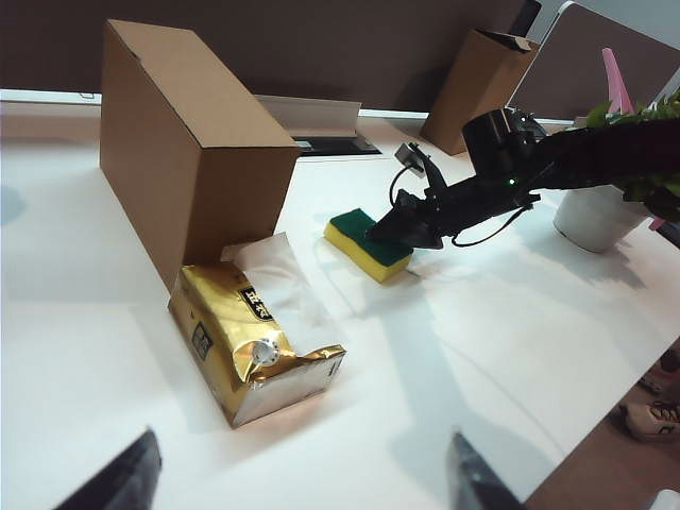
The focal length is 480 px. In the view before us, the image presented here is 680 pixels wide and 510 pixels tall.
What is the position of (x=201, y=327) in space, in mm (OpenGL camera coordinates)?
(-122, -59, -400)

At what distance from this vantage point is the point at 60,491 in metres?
0.310

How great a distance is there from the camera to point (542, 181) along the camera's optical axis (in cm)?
51.1

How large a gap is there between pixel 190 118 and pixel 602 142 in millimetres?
381

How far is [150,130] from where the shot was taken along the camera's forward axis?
0.433 m

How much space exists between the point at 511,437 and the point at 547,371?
5.48 inches

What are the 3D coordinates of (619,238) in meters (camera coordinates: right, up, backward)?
(0.511, 0.034, -0.915)

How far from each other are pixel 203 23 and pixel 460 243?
497 millimetres

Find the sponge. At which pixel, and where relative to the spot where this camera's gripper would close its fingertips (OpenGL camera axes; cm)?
(367, 241), offset (3.2, 5.7, -52.3)

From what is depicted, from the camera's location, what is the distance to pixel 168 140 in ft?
1.334

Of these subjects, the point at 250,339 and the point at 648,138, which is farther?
the point at 648,138

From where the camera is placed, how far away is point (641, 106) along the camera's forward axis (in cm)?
188.3

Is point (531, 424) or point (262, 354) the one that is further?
point (531, 424)

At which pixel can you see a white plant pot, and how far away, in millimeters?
(591, 218), 886 millimeters

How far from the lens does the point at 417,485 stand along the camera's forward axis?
1.342ft

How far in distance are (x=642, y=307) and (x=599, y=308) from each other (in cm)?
11.7

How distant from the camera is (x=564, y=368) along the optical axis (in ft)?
2.014

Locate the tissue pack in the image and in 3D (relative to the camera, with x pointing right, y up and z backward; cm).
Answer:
(250, 345), at (-7.8, -7.0, -37.9)

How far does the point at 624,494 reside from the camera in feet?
5.202

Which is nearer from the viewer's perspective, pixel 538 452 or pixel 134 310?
pixel 134 310
